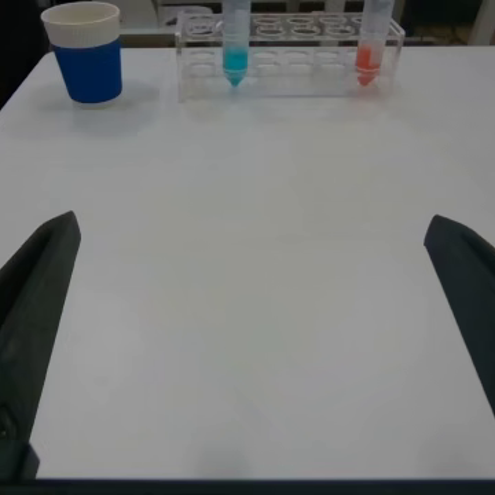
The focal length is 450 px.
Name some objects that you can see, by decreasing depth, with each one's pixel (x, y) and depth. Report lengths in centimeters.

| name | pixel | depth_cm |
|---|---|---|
| clear test tube rack | [299, 54] | 53.4 |
| plastic centrifuge tube | [374, 29] | 45.4 |
| plastic centrifuge tube | [235, 28] | 45.0 |
| blue and white cup | [84, 36] | 42.4 |

